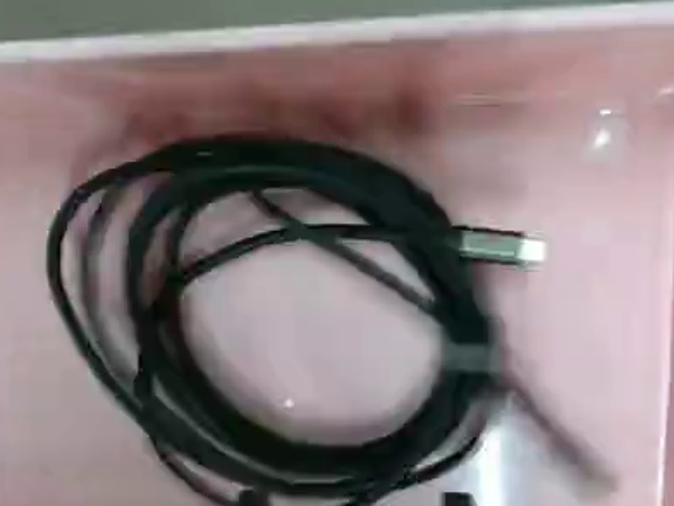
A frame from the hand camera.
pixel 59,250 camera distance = 26 centimeters
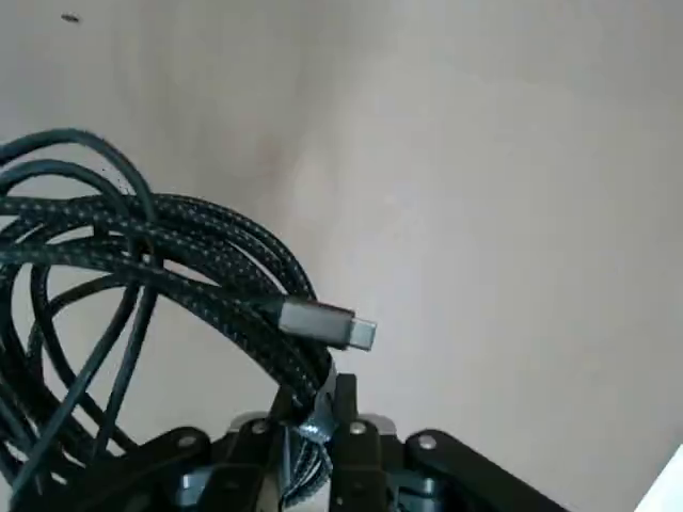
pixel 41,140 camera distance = 16 centimeters
